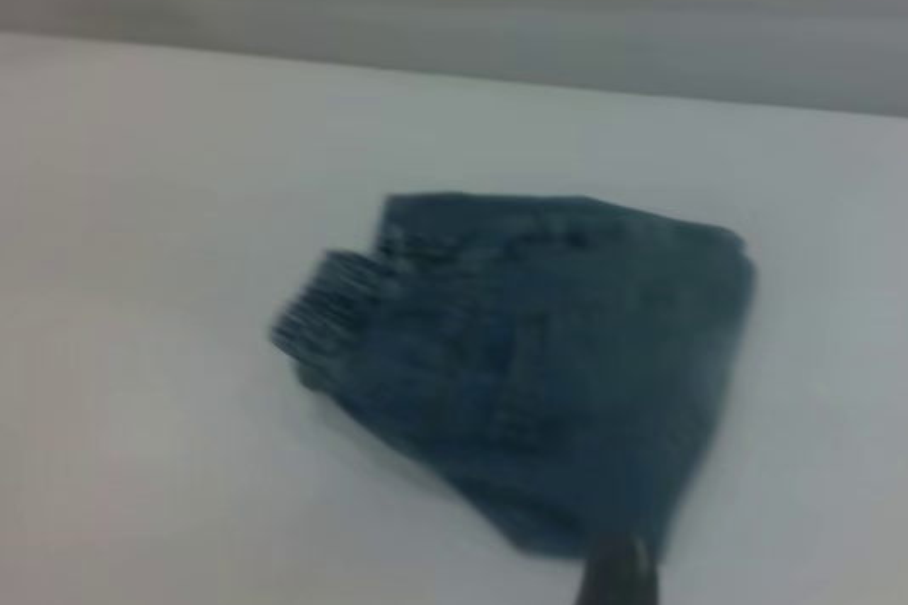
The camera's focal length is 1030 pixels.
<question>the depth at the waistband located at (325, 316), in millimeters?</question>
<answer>About 651 millimeters.</answer>
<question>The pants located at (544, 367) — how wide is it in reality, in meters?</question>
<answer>About 0.279 meters.</answer>
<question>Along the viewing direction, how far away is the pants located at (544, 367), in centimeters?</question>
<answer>About 62.8 centimeters.</answer>
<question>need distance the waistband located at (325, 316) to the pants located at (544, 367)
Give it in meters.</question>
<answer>About 0.143 meters.</answer>
